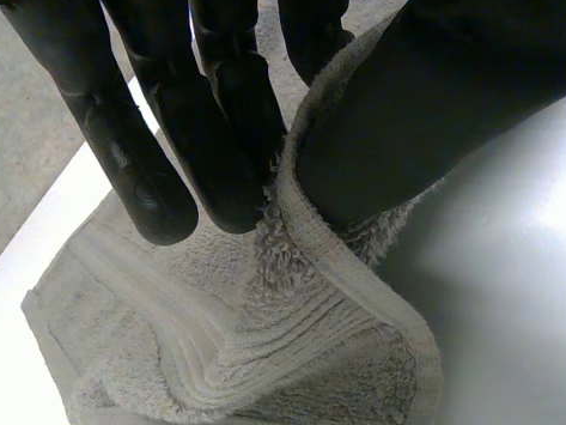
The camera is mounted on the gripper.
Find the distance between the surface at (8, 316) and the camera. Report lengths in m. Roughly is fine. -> Depth: 0.53 meters.
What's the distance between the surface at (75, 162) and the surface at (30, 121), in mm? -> Looks like 77 millimeters.
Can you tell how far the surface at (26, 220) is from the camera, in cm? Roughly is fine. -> Looks like 64 centimeters.
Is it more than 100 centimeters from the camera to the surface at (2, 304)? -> no
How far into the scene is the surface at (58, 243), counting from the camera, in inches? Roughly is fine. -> It's roughly 22 inches from the lens.
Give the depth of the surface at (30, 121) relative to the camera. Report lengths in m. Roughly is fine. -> Depth: 0.64 meters.
